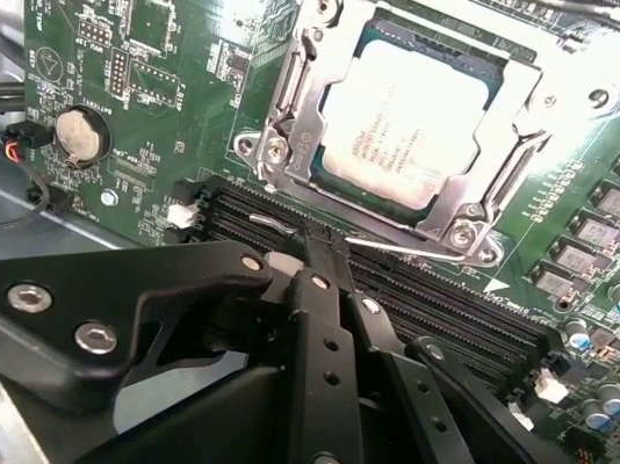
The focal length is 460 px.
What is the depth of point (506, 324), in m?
0.169
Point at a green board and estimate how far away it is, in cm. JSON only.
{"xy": [170, 69], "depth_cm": 16.2}
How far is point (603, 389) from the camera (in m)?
0.170
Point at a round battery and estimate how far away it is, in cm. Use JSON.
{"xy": [80, 133], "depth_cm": 18.0}
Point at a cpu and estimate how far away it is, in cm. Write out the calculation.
Location: (410, 117)
Edge pixels: (332, 88), (471, 160)
Apparent size = √((471 - 332)² + (160 - 88)²) = 157 px
Physical size ≈ 4.8 cm
Distance from the camera = focal length · physical size / apparent size = 460 · 4.8 / 157 = 14.1 cm
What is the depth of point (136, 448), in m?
0.061
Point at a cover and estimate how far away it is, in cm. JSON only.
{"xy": [289, 104], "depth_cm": 15.0}
